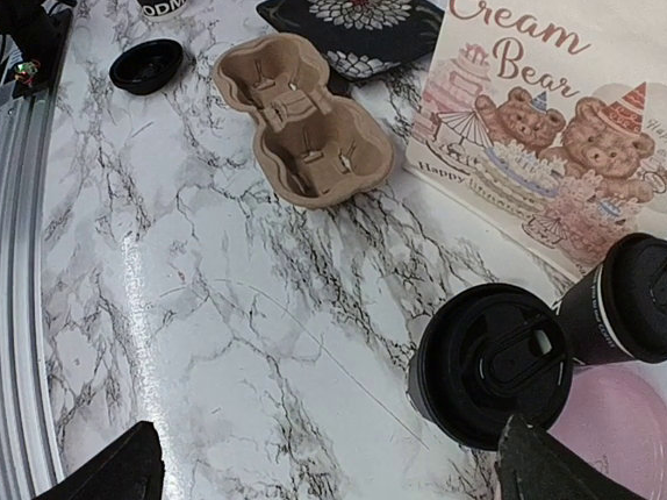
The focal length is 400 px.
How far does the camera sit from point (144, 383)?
27.9 centimetres

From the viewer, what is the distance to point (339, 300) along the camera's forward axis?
313mm

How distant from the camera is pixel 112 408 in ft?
0.88

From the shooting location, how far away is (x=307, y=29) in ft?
1.41

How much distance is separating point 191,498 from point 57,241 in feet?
0.86

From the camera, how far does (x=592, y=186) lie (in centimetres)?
23.7

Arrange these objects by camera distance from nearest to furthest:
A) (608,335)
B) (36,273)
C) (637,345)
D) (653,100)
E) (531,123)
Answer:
(653,100) < (637,345) < (608,335) < (531,123) < (36,273)

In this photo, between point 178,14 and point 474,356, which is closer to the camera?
point 474,356

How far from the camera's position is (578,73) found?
184mm

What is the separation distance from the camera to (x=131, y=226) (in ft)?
1.09

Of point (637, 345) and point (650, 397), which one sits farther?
point (650, 397)

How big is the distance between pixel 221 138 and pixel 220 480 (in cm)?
30.3

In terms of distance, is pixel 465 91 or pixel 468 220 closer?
pixel 465 91

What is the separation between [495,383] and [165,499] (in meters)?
0.25

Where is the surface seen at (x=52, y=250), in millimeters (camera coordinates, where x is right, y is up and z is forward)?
(-268, -1, 319)

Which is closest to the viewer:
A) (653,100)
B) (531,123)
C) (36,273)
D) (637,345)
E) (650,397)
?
(653,100)

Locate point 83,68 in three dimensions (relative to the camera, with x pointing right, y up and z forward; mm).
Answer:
(-329, 239, 419)

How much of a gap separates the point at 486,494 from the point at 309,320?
0.651ft

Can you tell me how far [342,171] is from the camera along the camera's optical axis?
0.35 m

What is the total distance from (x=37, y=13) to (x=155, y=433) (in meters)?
0.58

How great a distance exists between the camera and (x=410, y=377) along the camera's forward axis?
25.6cm

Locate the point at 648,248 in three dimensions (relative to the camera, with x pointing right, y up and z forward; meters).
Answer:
(0.207, 0.001, 0.207)

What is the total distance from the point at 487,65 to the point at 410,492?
0.982ft
